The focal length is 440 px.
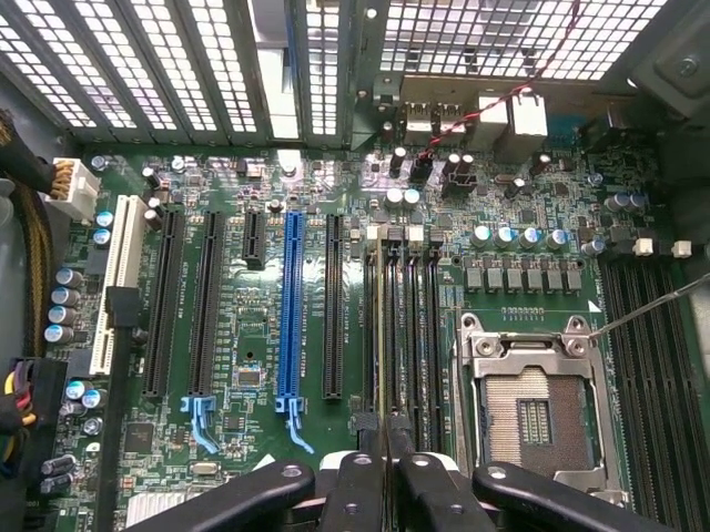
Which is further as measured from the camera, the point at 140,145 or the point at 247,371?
the point at 140,145

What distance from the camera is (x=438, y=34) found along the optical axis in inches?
7.51

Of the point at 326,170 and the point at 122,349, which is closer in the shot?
the point at 122,349

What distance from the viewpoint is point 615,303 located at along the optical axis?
223 millimetres

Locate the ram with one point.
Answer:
[381, 333]

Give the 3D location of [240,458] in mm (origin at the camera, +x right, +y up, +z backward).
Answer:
(-51, -84, -195)

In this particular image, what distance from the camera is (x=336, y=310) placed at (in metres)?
0.21

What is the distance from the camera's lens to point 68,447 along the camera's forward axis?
0.19 m

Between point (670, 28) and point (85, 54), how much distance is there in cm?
24.3

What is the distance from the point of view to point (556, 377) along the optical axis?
8.26 inches

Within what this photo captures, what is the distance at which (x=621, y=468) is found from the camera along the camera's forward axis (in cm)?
20.2

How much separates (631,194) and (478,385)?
0.456ft

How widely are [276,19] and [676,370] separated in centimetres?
29.7

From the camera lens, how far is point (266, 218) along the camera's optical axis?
0.23 metres

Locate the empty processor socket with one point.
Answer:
[533, 416]

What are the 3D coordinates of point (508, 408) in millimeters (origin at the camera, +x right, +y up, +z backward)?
(73, -64, -205)

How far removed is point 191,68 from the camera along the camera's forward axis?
7.18 inches

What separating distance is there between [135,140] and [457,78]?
0.17 meters
